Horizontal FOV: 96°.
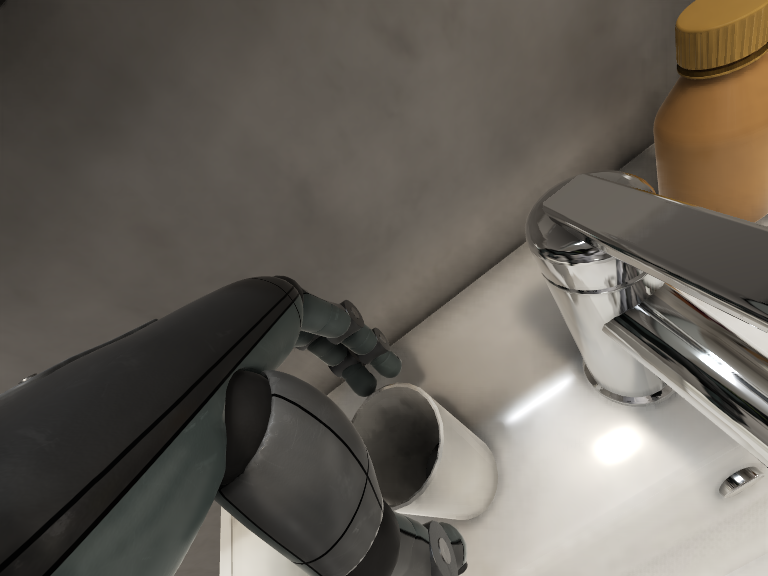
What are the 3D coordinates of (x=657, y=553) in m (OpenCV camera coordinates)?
(0.172, 0.167, 0.217)

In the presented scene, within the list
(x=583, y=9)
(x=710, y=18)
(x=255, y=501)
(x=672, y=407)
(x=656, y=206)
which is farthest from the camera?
(x=583, y=9)

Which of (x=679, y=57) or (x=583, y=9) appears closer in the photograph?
(x=679, y=57)

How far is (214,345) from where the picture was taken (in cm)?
8.3

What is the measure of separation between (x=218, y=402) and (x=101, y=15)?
199 mm

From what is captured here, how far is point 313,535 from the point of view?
0.274 feet

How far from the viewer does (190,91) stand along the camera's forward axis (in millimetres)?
187

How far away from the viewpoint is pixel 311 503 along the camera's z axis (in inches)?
3.21

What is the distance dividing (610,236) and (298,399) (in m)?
0.10

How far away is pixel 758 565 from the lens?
8.20 inches

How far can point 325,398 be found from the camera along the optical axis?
3.75 inches

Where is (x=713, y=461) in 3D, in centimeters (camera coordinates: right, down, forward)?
(17.3, 9.1, 18.1)

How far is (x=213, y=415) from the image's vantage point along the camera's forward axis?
0.07 m

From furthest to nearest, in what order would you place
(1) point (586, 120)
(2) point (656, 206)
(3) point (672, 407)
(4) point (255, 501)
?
(1) point (586, 120) > (3) point (672, 407) > (2) point (656, 206) > (4) point (255, 501)

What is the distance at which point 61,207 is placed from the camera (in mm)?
199

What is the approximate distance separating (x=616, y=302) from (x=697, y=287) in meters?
0.06

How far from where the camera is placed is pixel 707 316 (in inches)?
5.00

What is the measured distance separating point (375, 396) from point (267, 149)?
168mm

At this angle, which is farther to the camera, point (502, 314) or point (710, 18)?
point (502, 314)

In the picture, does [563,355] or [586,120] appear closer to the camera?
[563,355]

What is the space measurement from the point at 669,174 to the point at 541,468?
0.671 feet

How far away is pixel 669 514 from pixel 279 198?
30.3 centimetres

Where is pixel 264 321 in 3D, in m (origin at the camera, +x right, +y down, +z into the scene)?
(-0.036, 0.010, 0.105)
